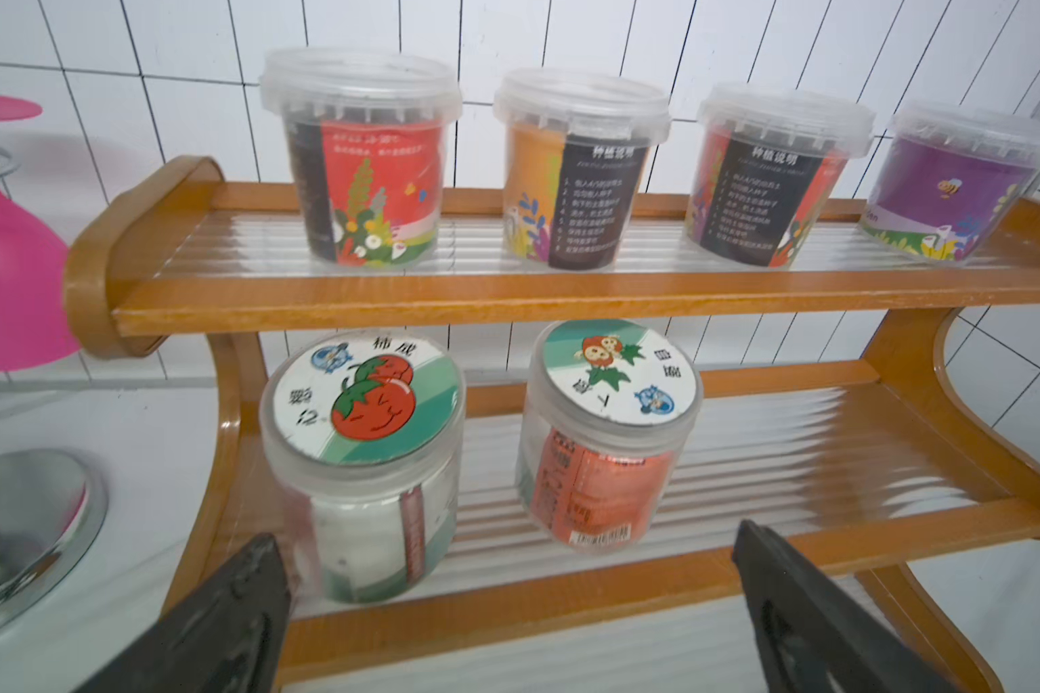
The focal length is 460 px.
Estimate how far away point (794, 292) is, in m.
0.184
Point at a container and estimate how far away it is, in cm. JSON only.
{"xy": [367, 108], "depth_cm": 13.9}
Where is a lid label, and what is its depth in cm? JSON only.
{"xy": [363, 401], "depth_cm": 18.6}
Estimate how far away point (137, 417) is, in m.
0.451
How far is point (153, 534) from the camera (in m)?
0.362
